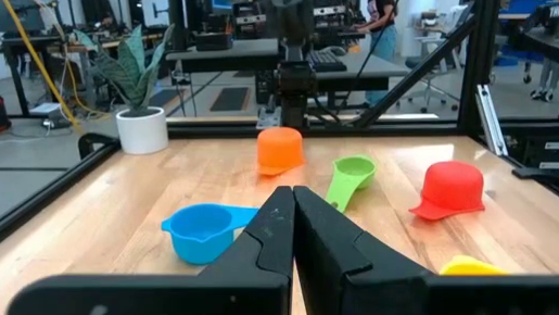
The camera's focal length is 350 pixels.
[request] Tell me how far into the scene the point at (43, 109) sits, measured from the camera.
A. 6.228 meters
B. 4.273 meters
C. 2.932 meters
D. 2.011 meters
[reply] B. 4.273 meters
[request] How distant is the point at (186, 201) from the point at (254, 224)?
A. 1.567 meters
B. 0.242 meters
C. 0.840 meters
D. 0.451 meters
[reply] D. 0.451 meters
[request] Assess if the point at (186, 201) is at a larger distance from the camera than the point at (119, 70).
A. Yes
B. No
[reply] B. No
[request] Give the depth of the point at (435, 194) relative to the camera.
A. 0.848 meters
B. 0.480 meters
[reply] B. 0.480 meters
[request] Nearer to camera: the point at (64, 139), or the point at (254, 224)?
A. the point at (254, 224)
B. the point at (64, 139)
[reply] A. the point at (254, 224)
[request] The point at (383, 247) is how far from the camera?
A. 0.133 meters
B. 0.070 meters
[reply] B. 0.070 meters
